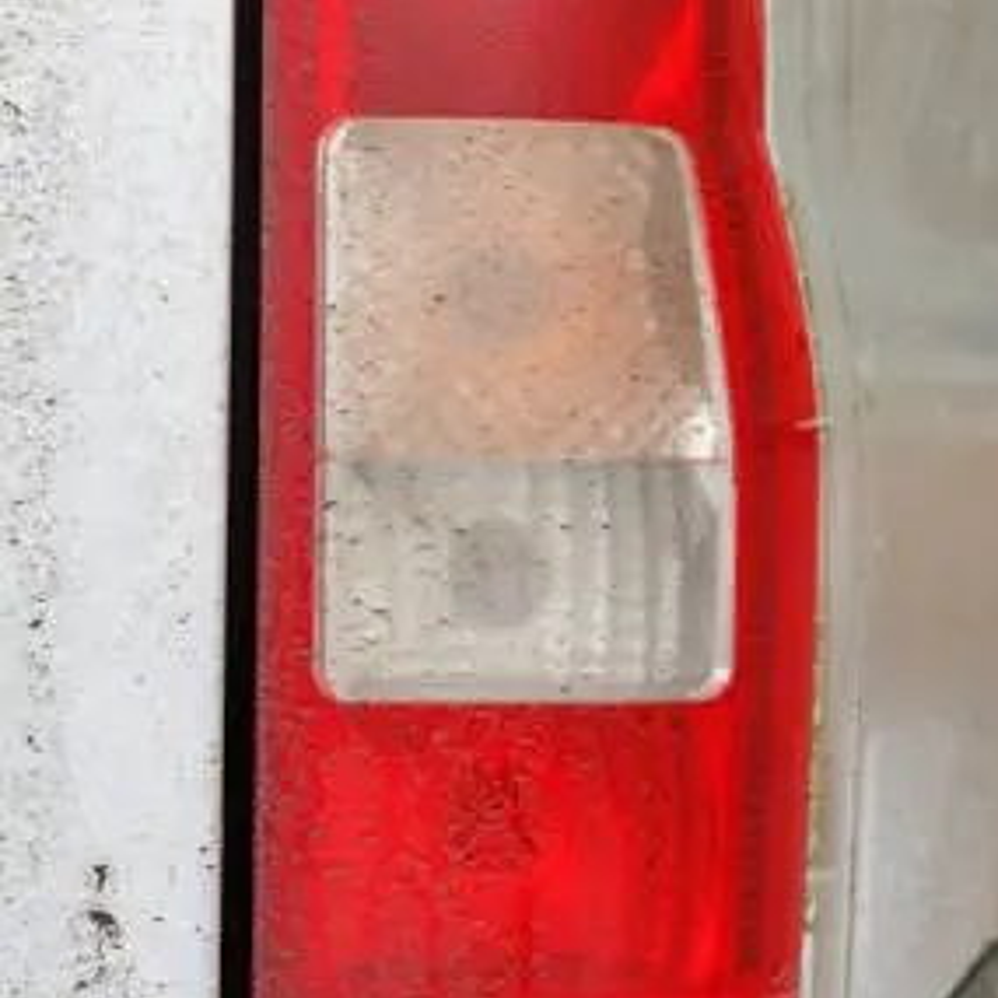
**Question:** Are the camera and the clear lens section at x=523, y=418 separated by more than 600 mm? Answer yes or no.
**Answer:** yes

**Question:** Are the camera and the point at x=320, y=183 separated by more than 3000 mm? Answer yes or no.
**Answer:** no

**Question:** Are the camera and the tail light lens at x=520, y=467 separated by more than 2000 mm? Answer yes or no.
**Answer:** no

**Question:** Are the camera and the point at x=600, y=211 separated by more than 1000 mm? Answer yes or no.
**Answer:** yes

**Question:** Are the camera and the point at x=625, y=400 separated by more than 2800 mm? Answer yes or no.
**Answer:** no

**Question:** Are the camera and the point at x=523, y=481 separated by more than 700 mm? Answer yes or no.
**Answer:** yes

